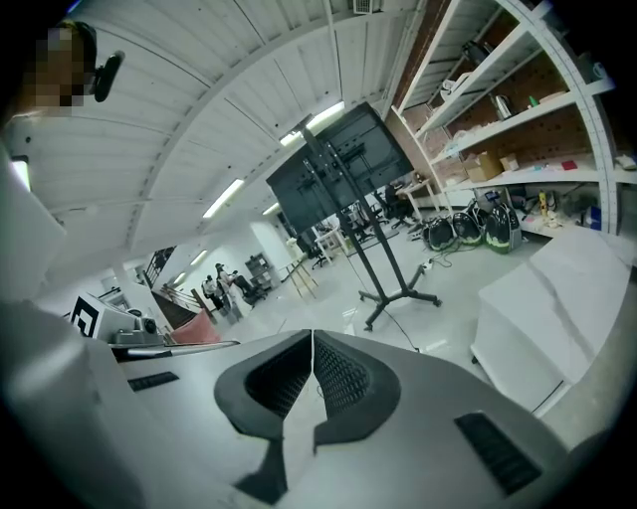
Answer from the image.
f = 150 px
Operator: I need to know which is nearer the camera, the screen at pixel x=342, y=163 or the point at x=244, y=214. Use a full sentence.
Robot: Between the screen at pixel x=342, y=163 and the point at x=244, y=214, the one more in the foreground is the screen at pixel x=342, y=163.
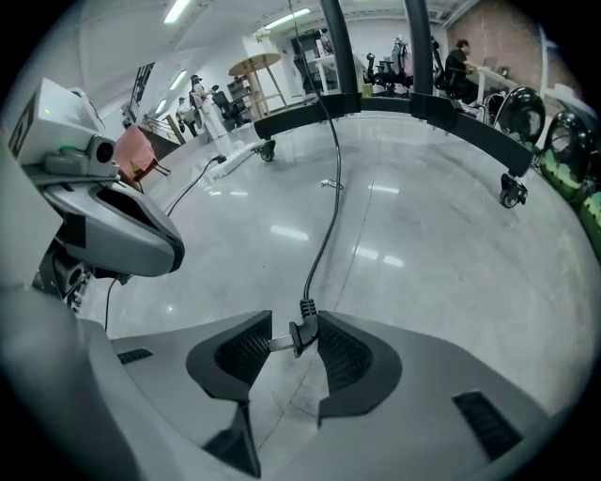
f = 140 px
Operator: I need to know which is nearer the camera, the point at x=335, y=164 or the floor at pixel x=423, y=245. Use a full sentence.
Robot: Between the point at x=335, y=164 and the floor at pixel x=423, y=245, the one more in the foreground is the floor at pixel x=423, y=245.
